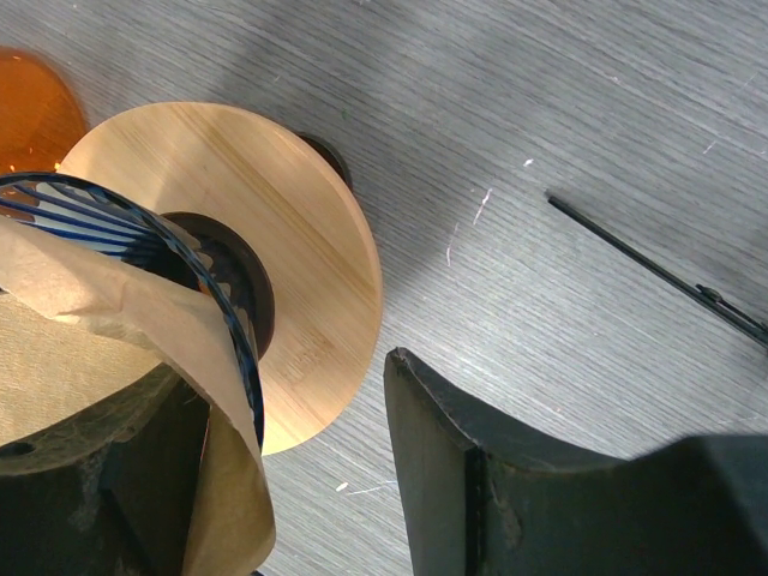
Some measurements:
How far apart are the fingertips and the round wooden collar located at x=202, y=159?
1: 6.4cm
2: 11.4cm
1: 6.4cm
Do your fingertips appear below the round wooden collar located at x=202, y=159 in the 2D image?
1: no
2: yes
2: yes
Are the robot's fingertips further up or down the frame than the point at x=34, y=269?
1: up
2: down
2: down
